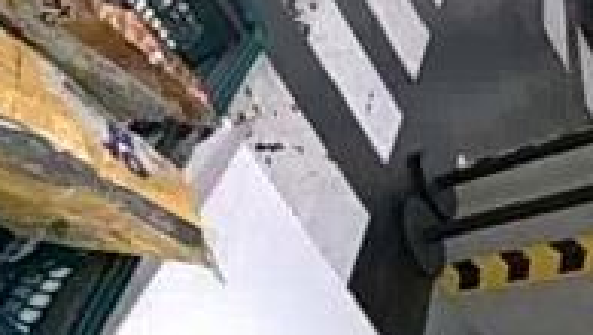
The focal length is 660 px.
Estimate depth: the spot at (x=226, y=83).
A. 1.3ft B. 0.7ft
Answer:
A. 1.3ft
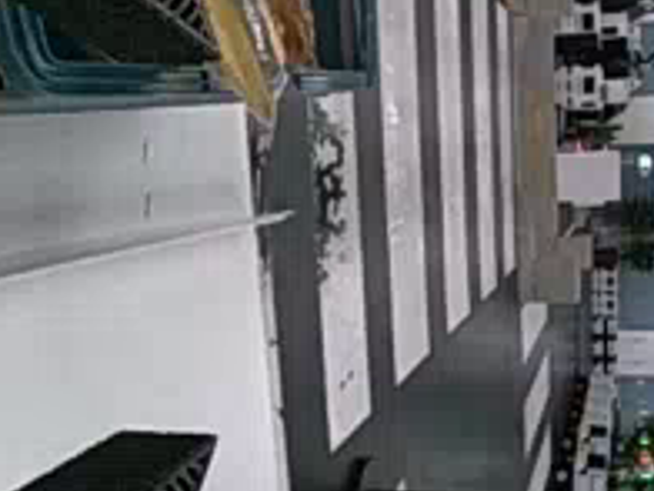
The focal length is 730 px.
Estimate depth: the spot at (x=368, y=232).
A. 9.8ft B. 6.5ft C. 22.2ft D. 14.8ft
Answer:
A. 9.8ft
